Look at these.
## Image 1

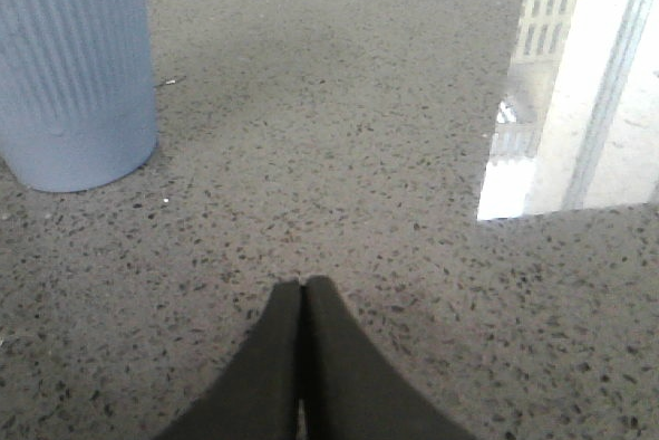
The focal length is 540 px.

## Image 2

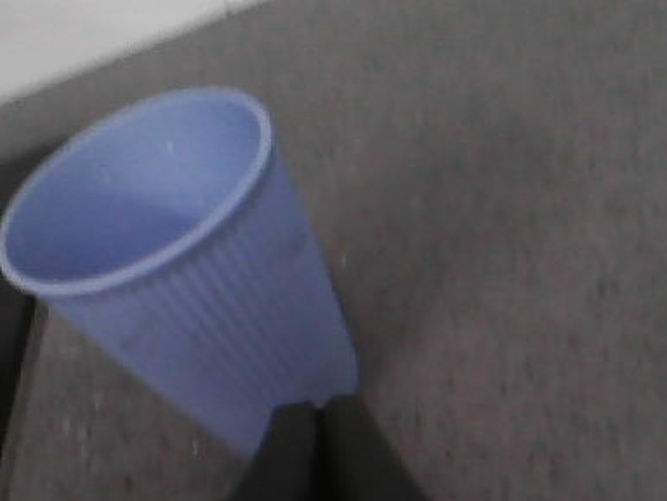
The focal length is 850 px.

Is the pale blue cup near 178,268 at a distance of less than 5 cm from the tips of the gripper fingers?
No.

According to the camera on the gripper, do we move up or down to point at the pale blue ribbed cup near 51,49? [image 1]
up

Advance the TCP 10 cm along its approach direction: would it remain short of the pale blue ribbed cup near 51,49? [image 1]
No.

